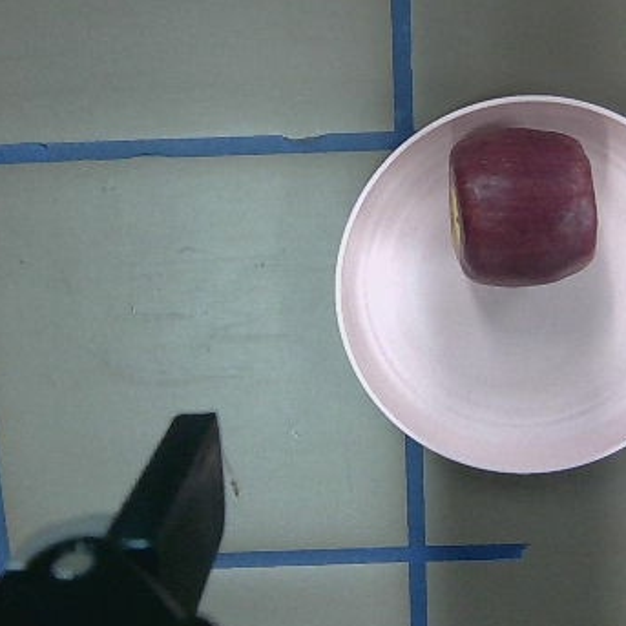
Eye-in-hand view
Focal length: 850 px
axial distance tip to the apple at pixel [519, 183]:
23.1 centimeters
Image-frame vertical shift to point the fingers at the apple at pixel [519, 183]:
up
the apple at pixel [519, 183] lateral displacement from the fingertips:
right: 3.0 centimeters
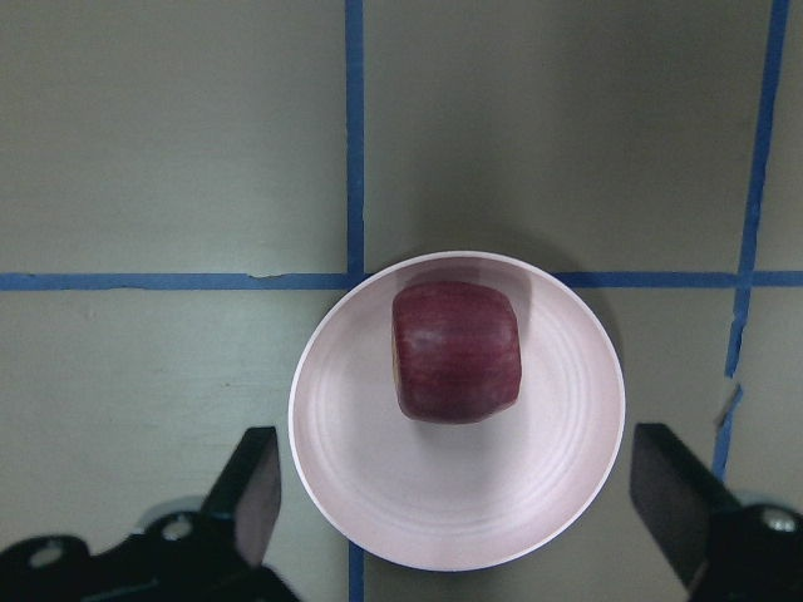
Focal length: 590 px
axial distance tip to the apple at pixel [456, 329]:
13.4 centimeters
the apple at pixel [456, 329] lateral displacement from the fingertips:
right: 0.7 centimeters
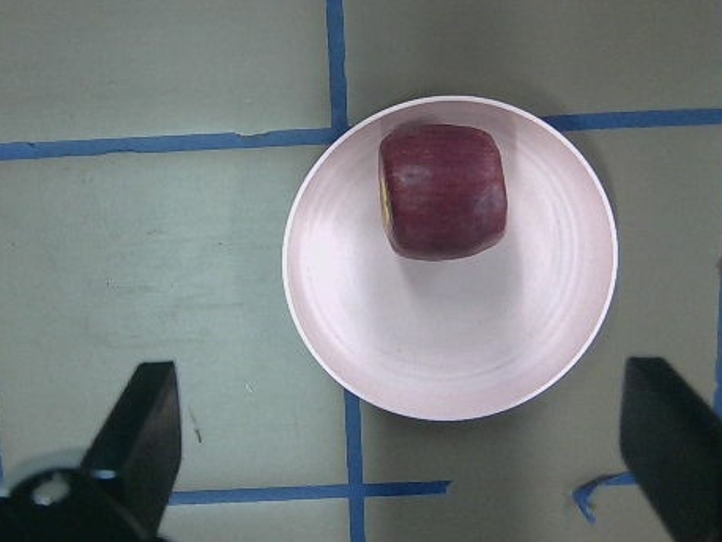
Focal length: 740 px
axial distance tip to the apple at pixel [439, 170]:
23.2 centimeters
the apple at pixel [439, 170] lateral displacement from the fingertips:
right: 3.2 centimeters
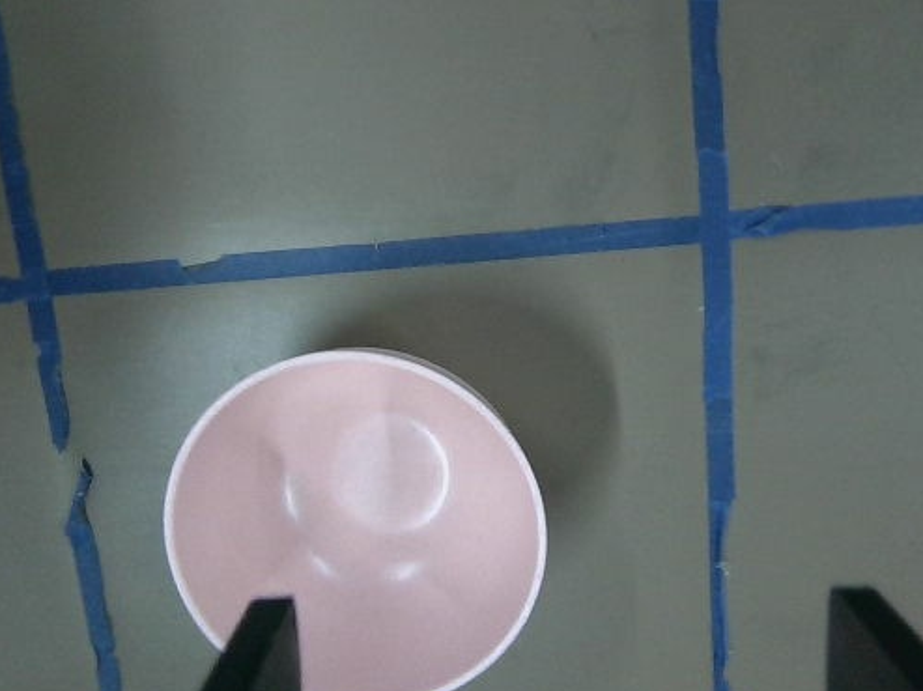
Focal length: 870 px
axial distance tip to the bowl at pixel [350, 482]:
15.3 centimeters
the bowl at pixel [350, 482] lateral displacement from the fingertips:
left: 6.5 centimeters
